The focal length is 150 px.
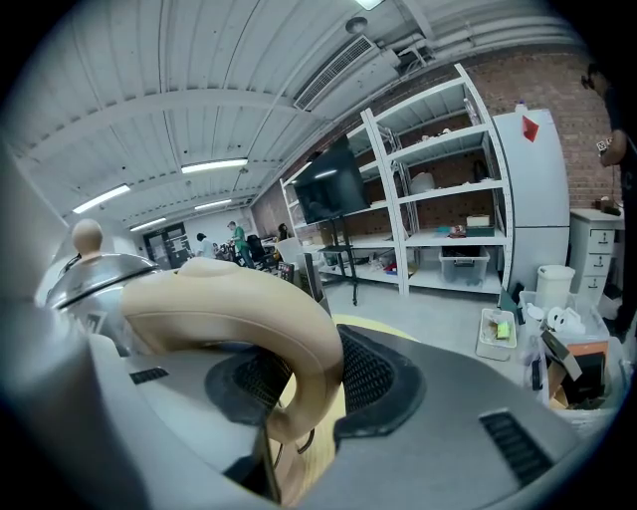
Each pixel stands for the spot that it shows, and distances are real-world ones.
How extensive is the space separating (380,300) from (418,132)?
205.7 cm

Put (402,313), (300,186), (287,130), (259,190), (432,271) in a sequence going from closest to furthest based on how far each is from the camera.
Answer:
(402,313) → (432,271) → (300,186) → (287,130) → (259,190)

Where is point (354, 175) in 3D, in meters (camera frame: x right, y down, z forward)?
(0.349, -0.673, 1.247)

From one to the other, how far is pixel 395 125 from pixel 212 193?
205.45 inches

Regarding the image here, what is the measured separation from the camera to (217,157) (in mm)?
2482

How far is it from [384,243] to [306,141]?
2508 millimetres

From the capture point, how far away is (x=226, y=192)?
451.5 cm

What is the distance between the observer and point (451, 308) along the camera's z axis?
1.050 m

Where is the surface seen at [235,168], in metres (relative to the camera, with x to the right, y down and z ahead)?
(-2.024, -2.060, 3.248)

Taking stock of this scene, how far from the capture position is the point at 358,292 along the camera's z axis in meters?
1.893

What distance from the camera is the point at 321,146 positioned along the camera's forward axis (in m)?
2.527

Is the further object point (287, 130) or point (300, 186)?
point (287, 130)

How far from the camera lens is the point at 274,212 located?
4.750 meters

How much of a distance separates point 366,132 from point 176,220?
6353 millimetres

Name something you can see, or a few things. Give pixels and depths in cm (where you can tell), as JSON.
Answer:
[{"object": "dark screen", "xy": [333, 189], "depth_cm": 154.0}, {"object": "kettle", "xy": [101, 275]}, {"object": "handle", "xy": [239, 298], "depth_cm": 6.4}]

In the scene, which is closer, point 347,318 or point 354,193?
point 347,318

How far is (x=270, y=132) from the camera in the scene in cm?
235.8

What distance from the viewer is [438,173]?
4.394ft
